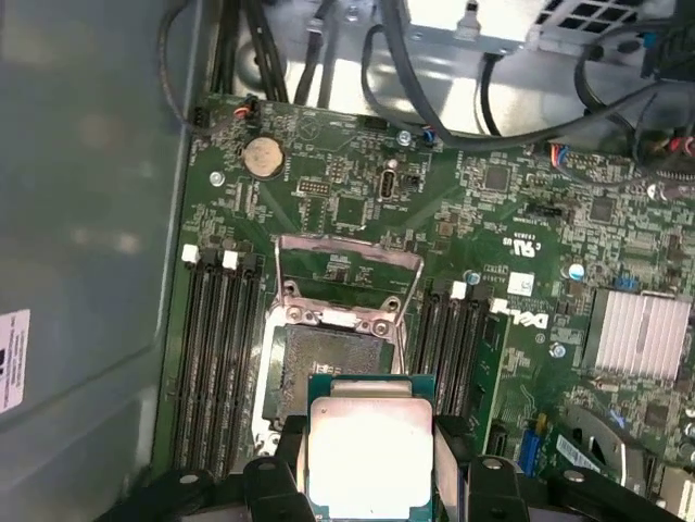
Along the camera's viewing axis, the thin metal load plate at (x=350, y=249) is 226 millimetres out.
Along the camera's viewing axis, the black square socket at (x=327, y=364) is 233 millimetres out.
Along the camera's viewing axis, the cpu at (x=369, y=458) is 148 millimetres out.
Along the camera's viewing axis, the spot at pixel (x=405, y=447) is 148 millimetres out.
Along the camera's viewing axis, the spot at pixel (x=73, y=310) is 153 millimetres out.
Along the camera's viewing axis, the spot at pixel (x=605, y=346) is 225 millimetres out.
